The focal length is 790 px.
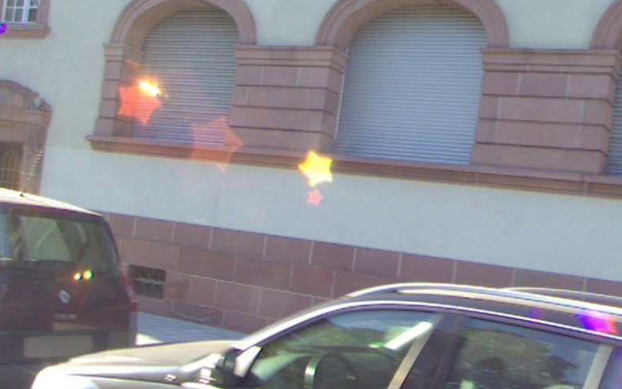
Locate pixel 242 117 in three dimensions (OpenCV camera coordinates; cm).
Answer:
(-98, -108, 1224)

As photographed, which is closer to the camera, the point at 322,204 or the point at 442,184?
the point at 442,184

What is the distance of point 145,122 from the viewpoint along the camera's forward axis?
13855 millimetres

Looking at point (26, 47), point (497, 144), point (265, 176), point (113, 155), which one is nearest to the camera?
point (497, 144)

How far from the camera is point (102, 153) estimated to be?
13.7 meters

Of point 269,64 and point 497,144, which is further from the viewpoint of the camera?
point 269,64

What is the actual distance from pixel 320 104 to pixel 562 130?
3577mm

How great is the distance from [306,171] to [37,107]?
5.60 m

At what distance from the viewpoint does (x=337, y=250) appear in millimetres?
11040

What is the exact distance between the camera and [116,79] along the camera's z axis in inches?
541

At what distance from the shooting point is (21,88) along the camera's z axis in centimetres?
1491

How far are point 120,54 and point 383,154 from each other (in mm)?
5035

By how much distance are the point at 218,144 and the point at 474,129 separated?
14.2ft

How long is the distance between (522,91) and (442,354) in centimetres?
761

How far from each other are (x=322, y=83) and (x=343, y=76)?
469mm

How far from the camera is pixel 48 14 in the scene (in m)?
14.8

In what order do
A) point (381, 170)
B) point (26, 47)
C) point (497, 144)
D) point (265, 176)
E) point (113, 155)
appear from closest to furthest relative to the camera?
1. point (497, 144)
2. point (381, 170)
3. point (265, 176)
4. point (113, 155)
5. point (26, 47)

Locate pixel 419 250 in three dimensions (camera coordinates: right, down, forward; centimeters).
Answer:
(146, 71, 1041)

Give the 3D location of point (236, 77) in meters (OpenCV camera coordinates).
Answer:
(-1.06, -1.67, 12.36)

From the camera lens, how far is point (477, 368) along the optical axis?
116 inches

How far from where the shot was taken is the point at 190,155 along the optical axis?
41.6ft

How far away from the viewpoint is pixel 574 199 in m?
9.38

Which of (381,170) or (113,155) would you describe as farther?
(113,155)
